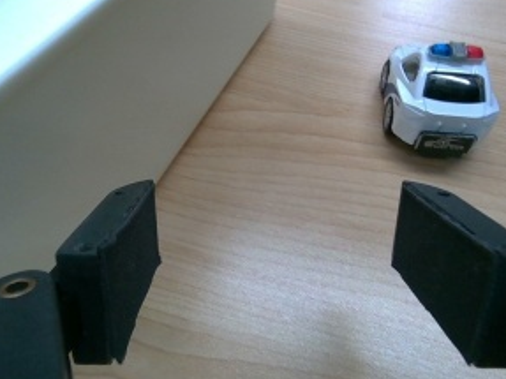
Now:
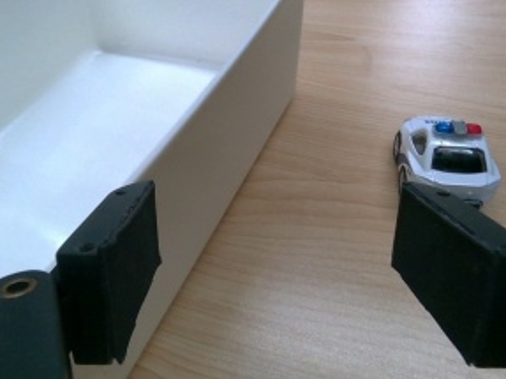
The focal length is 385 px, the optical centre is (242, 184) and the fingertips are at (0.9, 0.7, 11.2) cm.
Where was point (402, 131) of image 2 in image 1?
[392, 59]
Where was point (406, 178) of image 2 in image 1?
[393, 111]
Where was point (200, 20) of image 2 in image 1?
out of view
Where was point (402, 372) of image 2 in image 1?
[374, 319]
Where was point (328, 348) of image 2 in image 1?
[294, 292]
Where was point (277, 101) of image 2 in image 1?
[252, 28]
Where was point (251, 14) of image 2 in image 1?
out of view
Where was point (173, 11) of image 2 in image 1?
out of view
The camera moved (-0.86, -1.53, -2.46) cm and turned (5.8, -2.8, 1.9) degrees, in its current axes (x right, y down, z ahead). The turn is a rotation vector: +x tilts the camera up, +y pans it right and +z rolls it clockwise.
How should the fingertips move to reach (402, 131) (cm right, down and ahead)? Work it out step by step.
Same point in image 1: (392, 59)
Lens distortion: small
Without the rotation = (392, 59) rotated by (-5.8, 2.8, -1.9) degrees = (406, 94)
Disparity in y = 94 - 131 = -37 px
Pixels from centre = 94 - 184 = -90 px
Depth = (focal length × move down - pixels from centre × move ahead) / disparity = (385 × (-1.53) - (-90) × (-2.46)) / (-37) = (-589.05 - 221.4) / (-37) = -810.45 / (-37) = 21.9 cm
Right of the camera = (x - centre x) × depth / focal length = (402 - 242) × 21.9 / 385 = 9.1 cm
Down from the camera = (y - centre y) × depth / focal length = (131 - 184) × 21.9 / 385 = -3.0 cm
From the fingertips = (right, down, depth) - fingertips = (9.1, -3.0, 21.9) - (0.9, 0.7, 11.2) = (8.2, -3.7, 10.7) cm
Would the fingertips close on that exact spot? no
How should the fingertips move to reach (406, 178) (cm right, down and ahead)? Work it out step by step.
Same point in image 1: (393, 111)
Lens distortion: small
Without the rotation = (393, 111) rotated by (-5.8, 2.8, -1.9) degrees = (411, 144)
Disparity in y = 144 - 178 = -34 px
Pixels from centre = 144 - 184 = -40 px
Depth = (focal length × move down - pixels from centre × move ahead) / disparity = (385 × (-1.53) - (-40) × (-2.46)) / (-34) = (-589.05 - 98.4) / (-34) = -687.45 / (-34) = 20.2 cm
Right of the camera = (x - centre x) × depth / focal length = (406 - 242) × 20.2 / 385 = 8.6 cm
Down from the camera = (y - centre y) × depth / focal length = (178 - 184) × 20.2 / 385 = -0.3 cm
From the fingertips = (right, down, depth) - fingertips = (8.6, -0.3, 20.2) - (0.9, 0.7, 11.2) = (7.7, -1.0, 9.0) cm
Would the fingertips close on that exact spot? no
